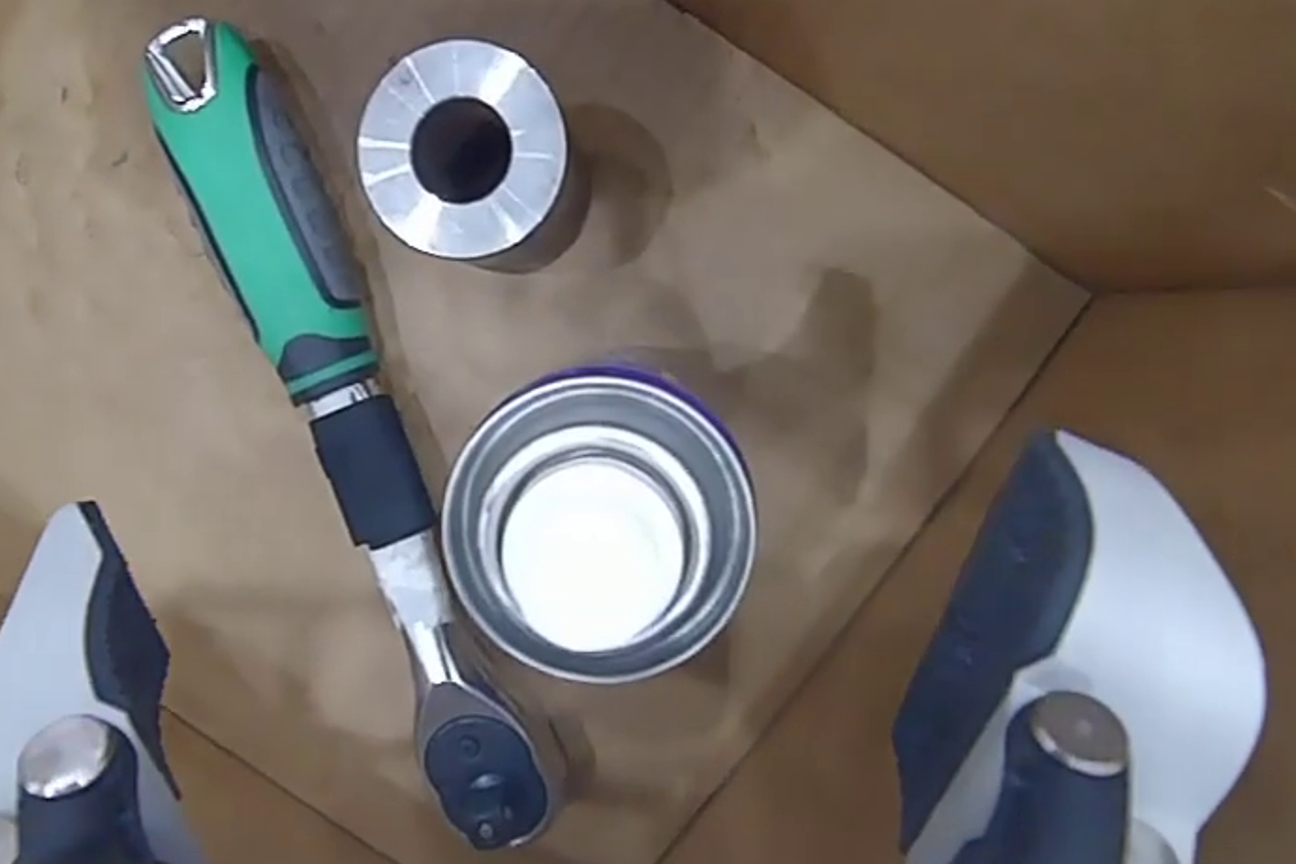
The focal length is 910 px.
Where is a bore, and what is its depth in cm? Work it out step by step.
Pixel: (461, 160)
Edges: (461, 98), (461, 203)
Size in the image = 203 − 98 = 105 px
True size ≈ 2.0 cm
Distance = focal length × true size / size in the image = 910 × 2.0 / 105 = 17.3 cm
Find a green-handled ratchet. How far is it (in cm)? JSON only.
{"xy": [273, 213], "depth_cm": 19.5}
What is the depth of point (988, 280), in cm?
20.2
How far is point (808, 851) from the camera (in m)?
0.172
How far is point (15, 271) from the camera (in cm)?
22.6
